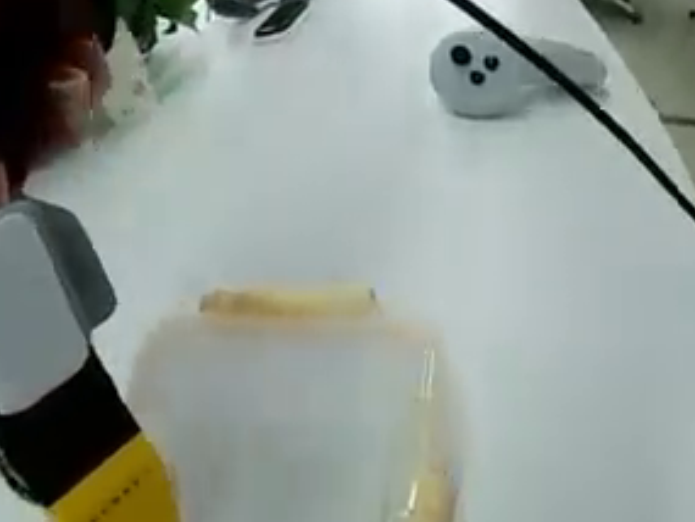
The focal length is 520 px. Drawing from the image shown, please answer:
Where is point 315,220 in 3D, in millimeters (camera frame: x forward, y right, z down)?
(322, -19, -25)

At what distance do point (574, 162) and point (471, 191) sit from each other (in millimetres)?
73

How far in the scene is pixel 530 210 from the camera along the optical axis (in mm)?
284

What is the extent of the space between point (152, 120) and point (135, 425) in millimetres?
504

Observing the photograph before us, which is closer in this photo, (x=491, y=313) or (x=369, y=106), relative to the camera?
(x=491, y=313)

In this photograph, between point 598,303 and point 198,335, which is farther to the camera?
point 198,335

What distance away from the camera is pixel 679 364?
0.648 feet

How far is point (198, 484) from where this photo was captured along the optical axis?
0.703 feet

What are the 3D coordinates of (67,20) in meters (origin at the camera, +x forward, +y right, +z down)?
(0.102, -0.064, -0.063)

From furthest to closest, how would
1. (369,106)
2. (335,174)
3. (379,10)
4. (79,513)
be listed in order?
(379,10) > (369,106) > (335,174) > (79,513)

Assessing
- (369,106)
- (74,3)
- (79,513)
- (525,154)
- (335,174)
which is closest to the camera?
(79,513)

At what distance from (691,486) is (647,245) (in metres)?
0.134

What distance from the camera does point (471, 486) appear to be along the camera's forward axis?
7.28 inches

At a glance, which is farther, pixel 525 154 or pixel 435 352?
pixel 525 154

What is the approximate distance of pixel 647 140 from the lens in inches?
12.20

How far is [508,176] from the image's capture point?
30.9 centimetres

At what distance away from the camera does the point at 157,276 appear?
1.079 feet

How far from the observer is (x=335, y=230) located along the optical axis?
311 millimetres

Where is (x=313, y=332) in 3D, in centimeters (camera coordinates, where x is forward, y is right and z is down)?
(26.0, -1.7, 3.6)

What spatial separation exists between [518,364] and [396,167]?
0.552 ft

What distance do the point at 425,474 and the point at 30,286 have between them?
168 mm

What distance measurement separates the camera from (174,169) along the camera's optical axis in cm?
42.7

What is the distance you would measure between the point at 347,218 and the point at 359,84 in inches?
7.25
